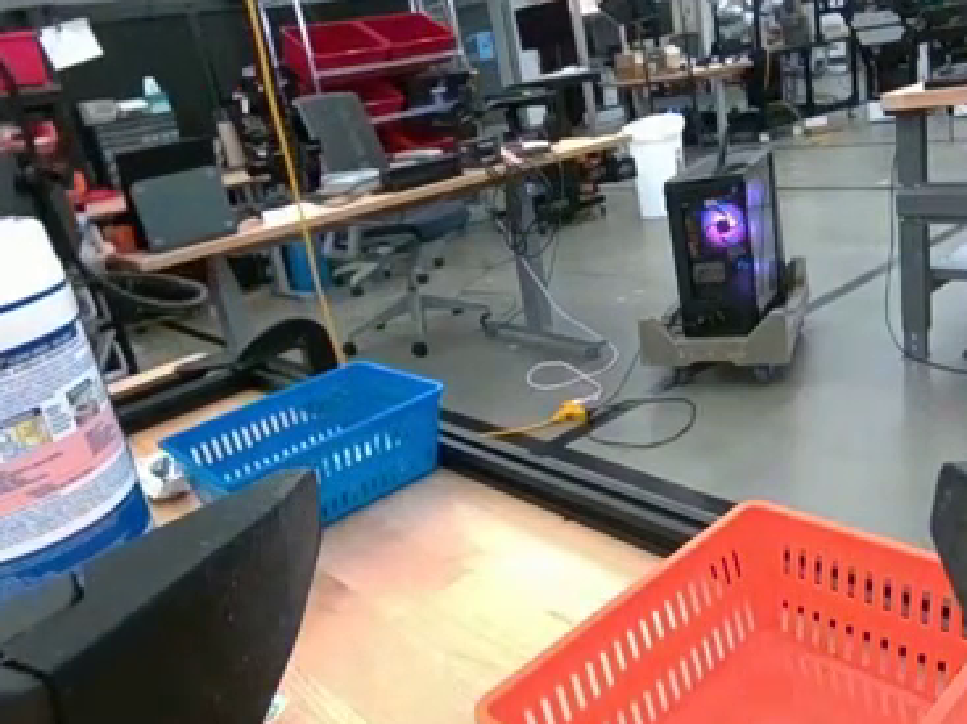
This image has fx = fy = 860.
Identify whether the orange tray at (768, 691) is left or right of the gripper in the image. right
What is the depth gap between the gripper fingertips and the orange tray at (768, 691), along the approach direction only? 16.7 centimeters
